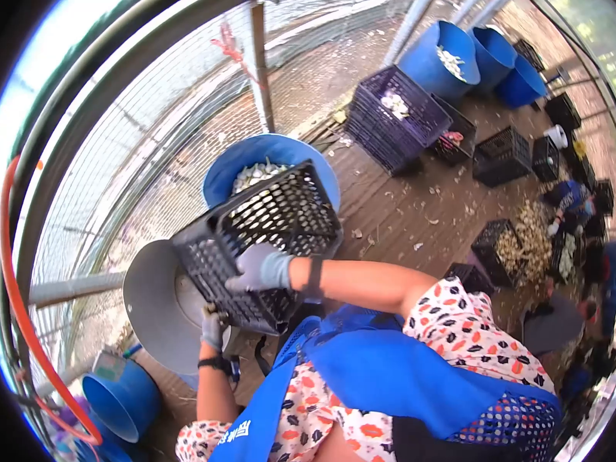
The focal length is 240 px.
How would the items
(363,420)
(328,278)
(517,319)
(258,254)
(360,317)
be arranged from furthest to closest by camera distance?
(517,319) → (360,317) → (258,254) → (328,278) → (363,420)

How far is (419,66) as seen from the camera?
3.966 ft

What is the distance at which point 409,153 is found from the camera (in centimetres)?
106.0

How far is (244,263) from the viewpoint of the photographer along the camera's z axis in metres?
0.42

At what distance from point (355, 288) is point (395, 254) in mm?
1141

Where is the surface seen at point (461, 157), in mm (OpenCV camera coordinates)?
(1121, -555, 1423)

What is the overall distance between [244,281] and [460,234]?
5.198ft

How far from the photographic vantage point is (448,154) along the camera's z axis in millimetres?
1436

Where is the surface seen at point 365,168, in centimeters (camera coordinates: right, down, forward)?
(35.3, -39.0, 141.3)

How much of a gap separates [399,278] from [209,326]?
0.45 m

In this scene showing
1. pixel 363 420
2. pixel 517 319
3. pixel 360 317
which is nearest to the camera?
pixel 363 420

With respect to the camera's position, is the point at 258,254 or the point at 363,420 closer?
the point at 363,420

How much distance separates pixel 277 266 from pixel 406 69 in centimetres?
176.4

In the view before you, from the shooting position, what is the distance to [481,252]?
1.39 metres

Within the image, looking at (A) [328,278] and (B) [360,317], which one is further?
(B) [360,317]

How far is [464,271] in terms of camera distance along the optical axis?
132.8 centimetres

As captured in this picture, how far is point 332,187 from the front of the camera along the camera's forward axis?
939 millimetres

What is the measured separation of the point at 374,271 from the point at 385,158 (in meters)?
1.12

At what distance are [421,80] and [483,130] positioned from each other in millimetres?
960

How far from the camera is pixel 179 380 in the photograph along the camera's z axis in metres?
1.35

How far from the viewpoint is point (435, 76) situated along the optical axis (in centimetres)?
114.5

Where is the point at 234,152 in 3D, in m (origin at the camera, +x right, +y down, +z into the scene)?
(-0.428, -0.445, 1.257)
